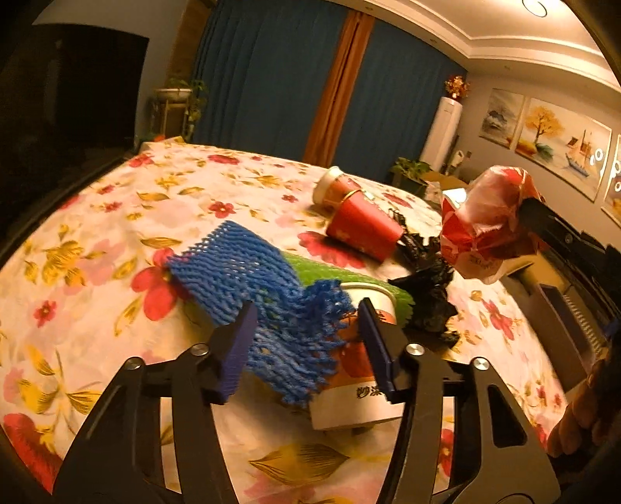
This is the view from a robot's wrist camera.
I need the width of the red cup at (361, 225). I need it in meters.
Approximately 0.081m.
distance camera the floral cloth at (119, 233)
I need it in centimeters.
Looks like 20.3cm.
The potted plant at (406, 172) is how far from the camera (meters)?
I'd estimate 1.247m.
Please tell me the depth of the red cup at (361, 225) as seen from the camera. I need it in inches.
10.8in or so.
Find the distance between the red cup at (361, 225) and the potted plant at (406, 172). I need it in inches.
46.2in or so.
